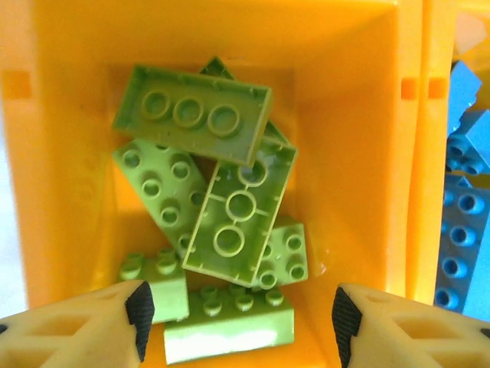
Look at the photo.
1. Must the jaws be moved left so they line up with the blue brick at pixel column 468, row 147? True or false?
false
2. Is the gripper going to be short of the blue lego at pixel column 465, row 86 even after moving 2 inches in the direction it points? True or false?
true
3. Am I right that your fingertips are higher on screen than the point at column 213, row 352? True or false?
true
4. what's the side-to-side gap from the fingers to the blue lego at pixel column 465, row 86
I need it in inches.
right by 4.5 inches
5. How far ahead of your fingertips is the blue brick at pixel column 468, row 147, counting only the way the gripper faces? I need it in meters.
0.089 meters
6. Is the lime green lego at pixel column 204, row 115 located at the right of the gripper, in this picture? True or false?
false
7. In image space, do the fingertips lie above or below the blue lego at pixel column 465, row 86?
below
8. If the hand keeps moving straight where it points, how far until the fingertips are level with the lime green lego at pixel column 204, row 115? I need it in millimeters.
55 millimeters
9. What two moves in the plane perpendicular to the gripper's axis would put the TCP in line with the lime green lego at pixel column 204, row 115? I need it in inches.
left by 0.6 inches / up by 1.7 inches
